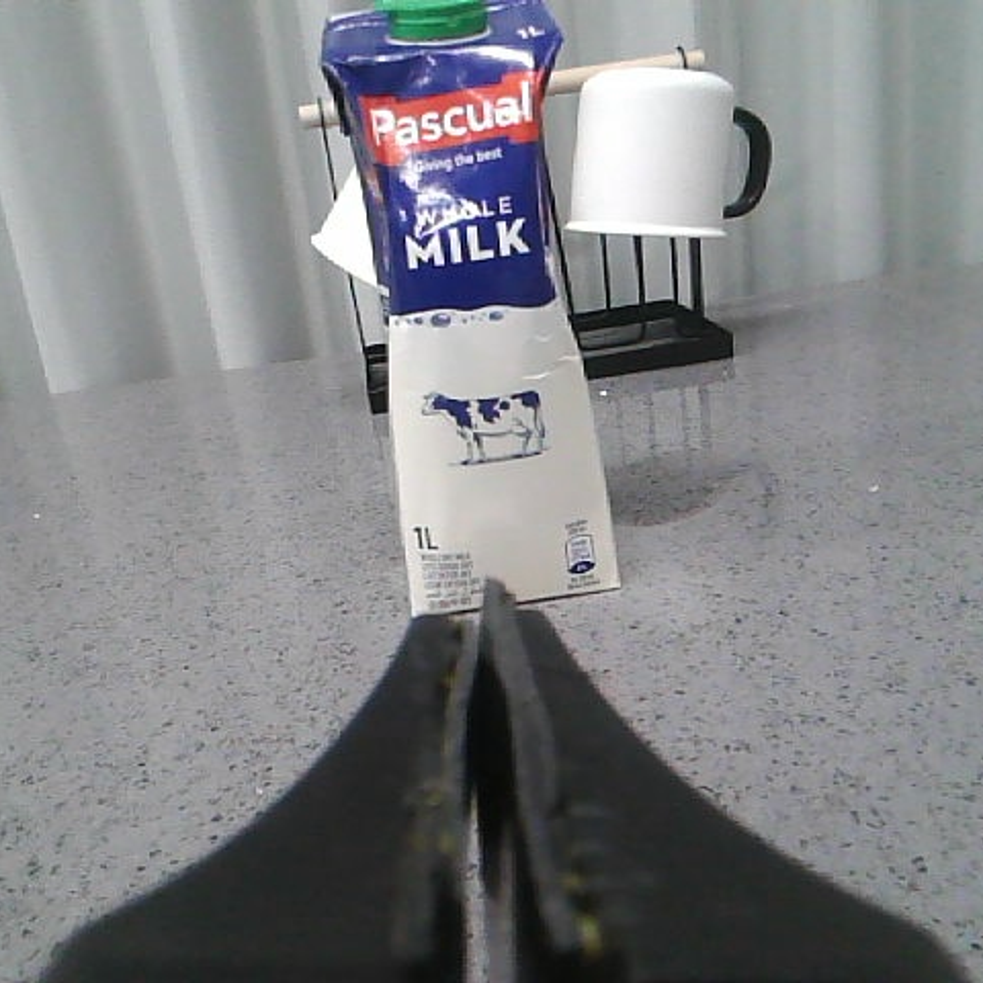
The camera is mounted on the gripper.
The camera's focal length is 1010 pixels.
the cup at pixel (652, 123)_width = 9 cm.
